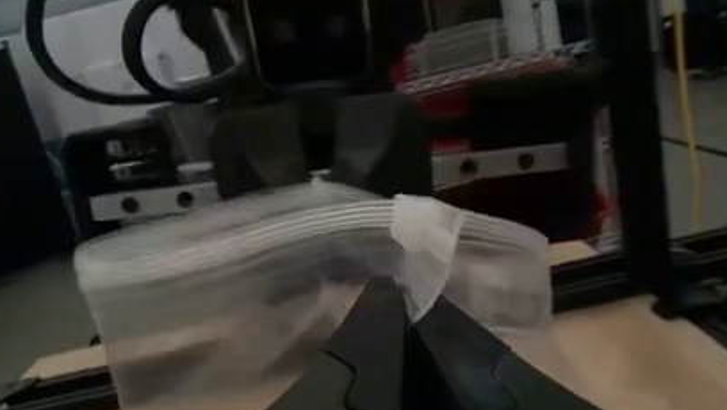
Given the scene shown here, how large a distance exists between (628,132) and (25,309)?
12.201ft

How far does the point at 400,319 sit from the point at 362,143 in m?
0.106

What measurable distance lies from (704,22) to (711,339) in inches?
223.00

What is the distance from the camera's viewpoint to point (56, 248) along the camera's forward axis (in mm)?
4238

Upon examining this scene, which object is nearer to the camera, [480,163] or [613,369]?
[480,163]

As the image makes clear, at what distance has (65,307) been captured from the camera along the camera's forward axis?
3288 mm

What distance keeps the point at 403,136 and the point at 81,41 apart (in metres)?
4.849

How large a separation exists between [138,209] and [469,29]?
197.4cm

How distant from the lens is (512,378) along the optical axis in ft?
0.214

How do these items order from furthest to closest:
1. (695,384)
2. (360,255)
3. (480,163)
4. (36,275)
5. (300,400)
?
1. (36,275)
2. (695,384)
3. (480,163)
4. (360,255)
5. (300,400)

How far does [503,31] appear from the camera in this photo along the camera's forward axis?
2024 millimetres

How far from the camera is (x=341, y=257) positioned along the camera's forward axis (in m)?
0.122

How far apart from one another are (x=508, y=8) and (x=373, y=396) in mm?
2148

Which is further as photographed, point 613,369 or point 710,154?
point 710,154

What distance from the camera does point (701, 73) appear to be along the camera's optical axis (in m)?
5.335

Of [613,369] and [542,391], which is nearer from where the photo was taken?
[542,391]

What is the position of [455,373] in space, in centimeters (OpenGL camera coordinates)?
(1.1, -2.0, -6.7)

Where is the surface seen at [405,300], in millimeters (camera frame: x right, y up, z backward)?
(6, -15, -90)

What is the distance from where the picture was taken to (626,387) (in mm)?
450

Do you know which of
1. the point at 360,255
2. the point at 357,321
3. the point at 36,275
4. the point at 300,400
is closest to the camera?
the point at 300,400

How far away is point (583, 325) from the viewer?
54.9 centimetres

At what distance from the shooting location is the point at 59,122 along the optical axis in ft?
14.400

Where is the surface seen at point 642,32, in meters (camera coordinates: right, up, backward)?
(0.245, 0.151, -0.511)
